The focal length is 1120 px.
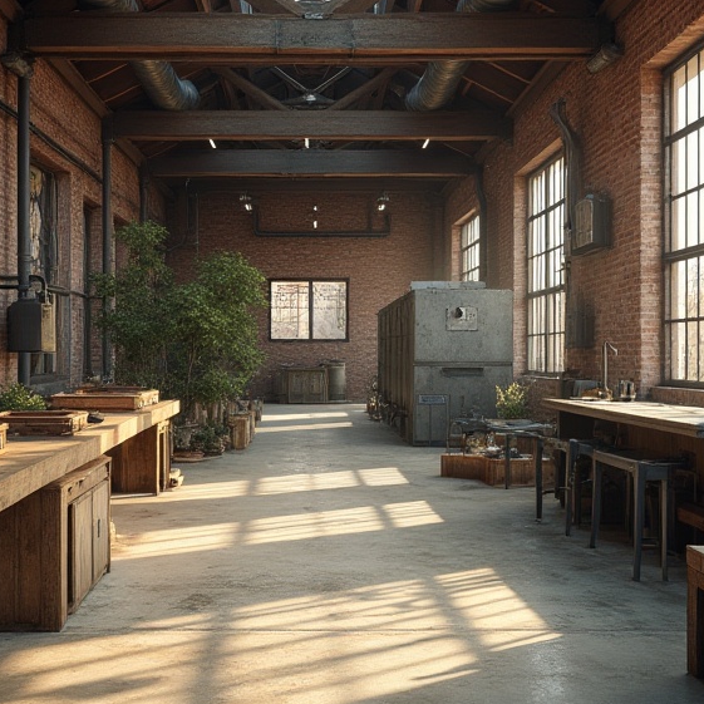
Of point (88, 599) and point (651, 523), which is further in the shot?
point (651, 523)

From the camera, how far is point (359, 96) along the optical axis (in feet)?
51.0

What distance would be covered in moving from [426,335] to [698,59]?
6606mm

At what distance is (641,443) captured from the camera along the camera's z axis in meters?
9.19

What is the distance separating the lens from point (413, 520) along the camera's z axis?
355 inches

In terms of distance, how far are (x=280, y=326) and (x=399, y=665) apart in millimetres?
19766

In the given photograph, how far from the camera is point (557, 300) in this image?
559 inches

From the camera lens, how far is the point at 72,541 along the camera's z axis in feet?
19.0

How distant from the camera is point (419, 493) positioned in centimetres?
1056

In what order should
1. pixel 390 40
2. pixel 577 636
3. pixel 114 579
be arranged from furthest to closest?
1. pixel 390 40
2. pixel 114 579
3. pixel 577 636

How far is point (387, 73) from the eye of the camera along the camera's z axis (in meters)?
16.1

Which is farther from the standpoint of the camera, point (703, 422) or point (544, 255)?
point (544, 255)

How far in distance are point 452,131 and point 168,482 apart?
7.03 metres

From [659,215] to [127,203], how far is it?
9991 millimetres

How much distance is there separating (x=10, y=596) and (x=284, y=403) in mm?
18753

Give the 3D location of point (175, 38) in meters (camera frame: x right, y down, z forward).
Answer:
(-1.72, -3.06, 10.69)

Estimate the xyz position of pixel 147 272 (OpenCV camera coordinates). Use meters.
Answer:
(-2.68, -1.04, 14.59)

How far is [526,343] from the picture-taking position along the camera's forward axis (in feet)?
52.4

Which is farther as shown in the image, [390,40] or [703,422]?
[390,40]

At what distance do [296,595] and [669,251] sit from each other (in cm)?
516

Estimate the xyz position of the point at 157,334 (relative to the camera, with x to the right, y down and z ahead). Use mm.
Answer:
(-2307, -212, 13268)

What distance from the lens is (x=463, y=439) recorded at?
43.9 ft

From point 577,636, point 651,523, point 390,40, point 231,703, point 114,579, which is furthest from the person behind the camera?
point 390,40
